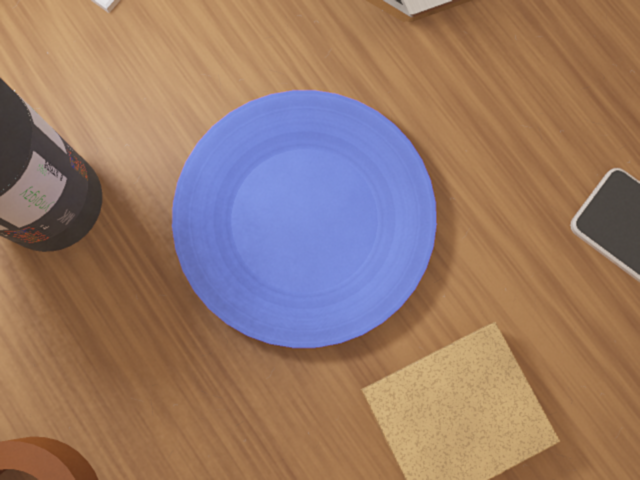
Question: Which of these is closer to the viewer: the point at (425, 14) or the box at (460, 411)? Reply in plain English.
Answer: When the point at (425, 14) and the box at (460, 411) are compared by distance to the camera, the closer is the box at (460, 411).

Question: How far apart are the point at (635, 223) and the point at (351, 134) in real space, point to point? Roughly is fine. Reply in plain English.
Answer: The direct distance between the point at (635, 223) and the point at (351, 134) works out to 0.24 m.

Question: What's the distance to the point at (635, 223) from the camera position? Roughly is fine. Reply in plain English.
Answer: The point at (635, 223) is at a depth of 0.60 m.

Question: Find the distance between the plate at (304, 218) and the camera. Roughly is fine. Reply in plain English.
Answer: The camera sees the plate at (304, 218) at a depth of 0.61 m.

